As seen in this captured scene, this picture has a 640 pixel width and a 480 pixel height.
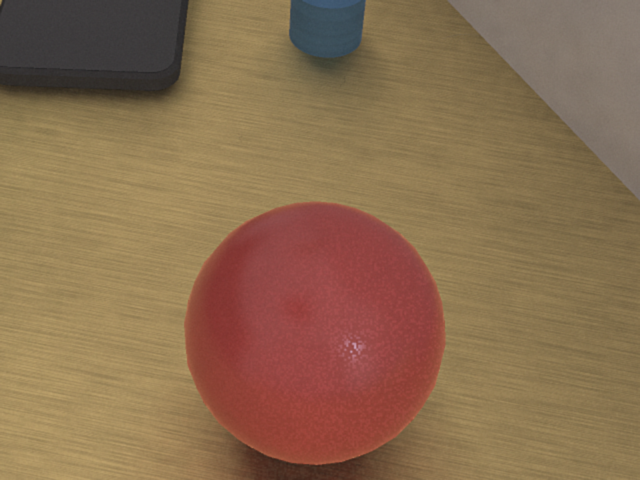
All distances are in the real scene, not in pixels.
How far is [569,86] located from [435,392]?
138mm

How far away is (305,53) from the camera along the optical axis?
1.334ft

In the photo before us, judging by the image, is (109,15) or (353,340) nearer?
(353,340)

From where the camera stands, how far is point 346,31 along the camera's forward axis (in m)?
0.399

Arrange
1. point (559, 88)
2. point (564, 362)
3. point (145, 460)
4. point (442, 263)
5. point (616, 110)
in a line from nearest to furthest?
point (145, 460) < point (564, 362) < point (442, 263) < point (616, 110) < point (559, 88)

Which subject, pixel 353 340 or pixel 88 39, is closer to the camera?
pixel 353 340

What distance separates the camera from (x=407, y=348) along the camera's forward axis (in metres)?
0.246

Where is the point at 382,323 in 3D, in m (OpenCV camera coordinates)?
(0.014, 0.019, 0.242)

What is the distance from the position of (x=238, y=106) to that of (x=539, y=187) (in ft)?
0.365

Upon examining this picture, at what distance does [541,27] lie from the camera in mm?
384

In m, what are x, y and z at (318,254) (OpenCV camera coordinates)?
(0.000, 0.003, 0.245)

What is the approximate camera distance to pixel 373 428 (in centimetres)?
25.0

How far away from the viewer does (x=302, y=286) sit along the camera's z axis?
0.240 m

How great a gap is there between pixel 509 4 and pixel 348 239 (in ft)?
0.607

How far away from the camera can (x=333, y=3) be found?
392 mm

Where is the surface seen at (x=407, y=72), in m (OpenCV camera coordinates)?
(0.033, -0.064, 0.403)

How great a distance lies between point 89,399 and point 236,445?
0.043 meters

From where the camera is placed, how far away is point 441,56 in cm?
41.1

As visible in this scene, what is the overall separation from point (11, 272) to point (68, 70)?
3.55 inches

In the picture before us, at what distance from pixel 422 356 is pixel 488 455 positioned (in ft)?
0.176

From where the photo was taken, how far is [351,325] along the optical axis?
0.239 meters

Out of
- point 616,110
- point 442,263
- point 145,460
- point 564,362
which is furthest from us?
point 616,110
